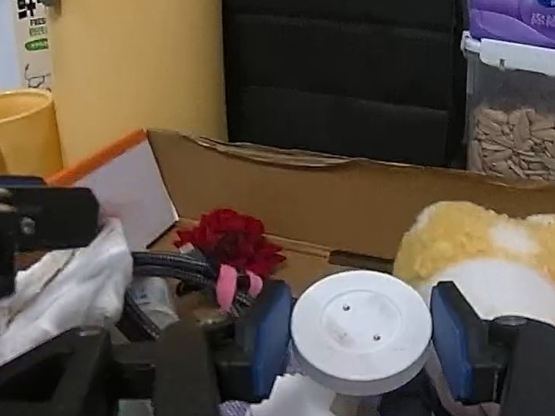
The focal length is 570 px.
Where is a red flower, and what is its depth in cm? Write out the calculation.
Pixel: (229, 236)
Edge pixels: (196, 225), (284, 256)
Size in pixels = √((284 - 196)² + (256 - 225)²) = 93 px
True size ≈ 5.4 cm
Distance from the camera = focal length · true size / size in pixels = 570 · 5.4 / 93 = 33.1 cm
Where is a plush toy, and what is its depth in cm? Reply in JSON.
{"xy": [542, 268], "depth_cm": 19.9}
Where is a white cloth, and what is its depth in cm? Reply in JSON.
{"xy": [71, 289], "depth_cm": 18.7}
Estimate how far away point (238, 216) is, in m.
0.32
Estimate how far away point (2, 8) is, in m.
0.71
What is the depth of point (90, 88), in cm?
36.6
